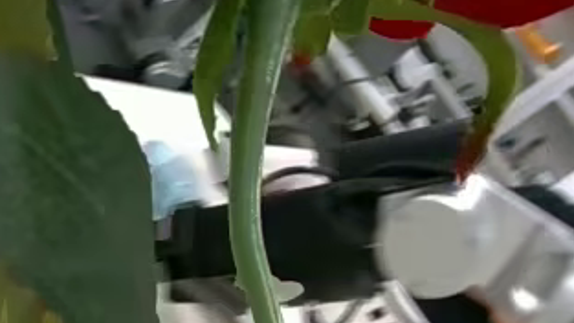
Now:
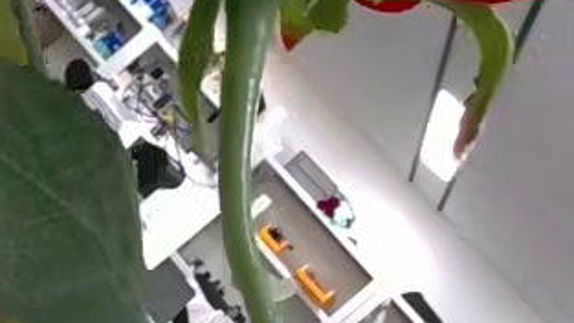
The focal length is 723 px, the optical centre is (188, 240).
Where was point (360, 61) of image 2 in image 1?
out of view
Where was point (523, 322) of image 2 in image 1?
out of view
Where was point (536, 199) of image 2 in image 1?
out of view
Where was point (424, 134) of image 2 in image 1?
out of view
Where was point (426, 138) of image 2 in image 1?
out of view
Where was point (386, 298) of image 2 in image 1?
out of view
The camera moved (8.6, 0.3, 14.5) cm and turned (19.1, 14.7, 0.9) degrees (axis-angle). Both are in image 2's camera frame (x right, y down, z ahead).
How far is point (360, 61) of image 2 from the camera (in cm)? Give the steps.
Match in image 1: out of view, so can't triangulate
Depth by eye ≈ 516.4 cm
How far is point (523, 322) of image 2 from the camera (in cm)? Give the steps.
Match in image 1: out of view, so can't triangulate
Depth by eye ≈ 552.5 cm
